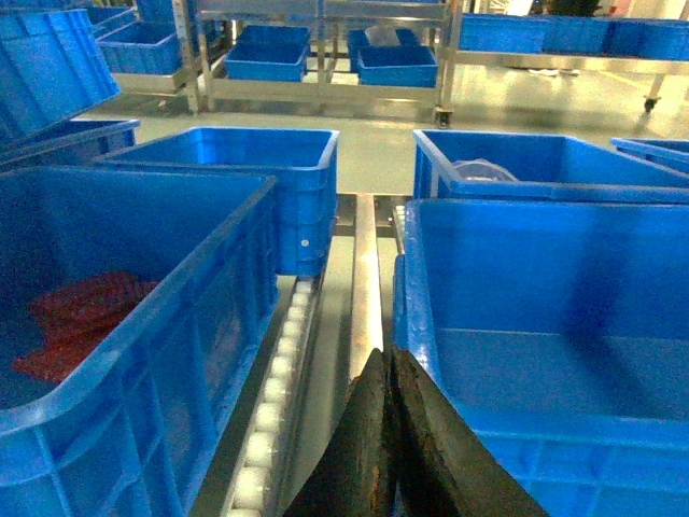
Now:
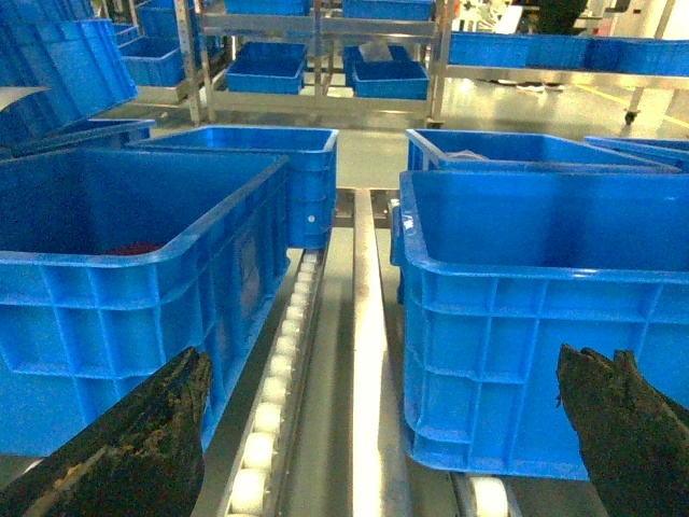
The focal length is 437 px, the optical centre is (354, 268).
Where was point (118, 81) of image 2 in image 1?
[96, 80]
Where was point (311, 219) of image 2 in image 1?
[305, 243]
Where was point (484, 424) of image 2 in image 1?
out of view
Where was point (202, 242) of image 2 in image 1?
[136, 348]
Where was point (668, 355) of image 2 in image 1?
out of view
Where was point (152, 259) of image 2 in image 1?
[36, 418]
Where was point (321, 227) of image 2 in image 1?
[316, 252]
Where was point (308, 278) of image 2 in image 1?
[300, 314]
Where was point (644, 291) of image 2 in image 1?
out of view
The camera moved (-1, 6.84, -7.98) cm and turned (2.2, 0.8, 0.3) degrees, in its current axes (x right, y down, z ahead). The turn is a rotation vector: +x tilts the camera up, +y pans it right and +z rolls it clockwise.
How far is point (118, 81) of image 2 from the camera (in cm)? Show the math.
Same point in image 1: (96, 80)
Lens distortion: small
Without the rotation = (96, 80) rotated by (-2.2, -0.8, -0.3) degrees = (91, 99)
Disparity in x = 91 - 118 = -27 px
Pixels from centre = 91 - 354 = -263 px
Depth = (focal length × move right - pixels from centre × move ahead) / disparity = (437 × (-1) - (-263) × (-7.98)) / (-27) = (-437 - 2098.74) / (-27) = -2535.74 / (-27) = 93.9 cm
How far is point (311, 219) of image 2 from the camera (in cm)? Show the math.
Same point in image 1: (305, 243)
Lens distortion: small
Without the rotation = (305, 243) rotated by (-2.2, -0.8, -0.3) degrees = (299, 260)
Disparity in y = 260 - 219 = 41 px
Pixels from centre = 260 - 268 = -8 px
Depth = (focal length × move down - pixels from centre × move ahead) / disparity = (437 × 6.84 - (-8) × (-7.98)) / 41 = (2989.08 - 63.84) / 41 = 2925.24 / 41 = 71.3 cm
